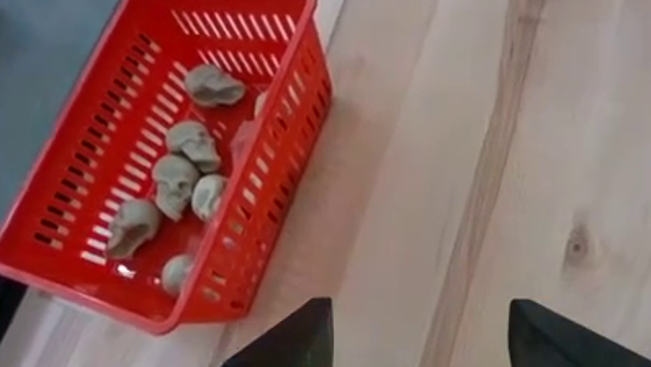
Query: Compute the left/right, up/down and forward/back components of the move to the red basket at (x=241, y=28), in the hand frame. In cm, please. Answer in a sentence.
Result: Travel 7.6 cm to the left, 5.9 cm up and 17.8 cm forward.
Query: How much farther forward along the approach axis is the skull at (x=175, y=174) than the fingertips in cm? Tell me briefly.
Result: The skull at (x=175, y=174): 15.8 cm.
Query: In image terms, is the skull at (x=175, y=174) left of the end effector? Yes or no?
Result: yes
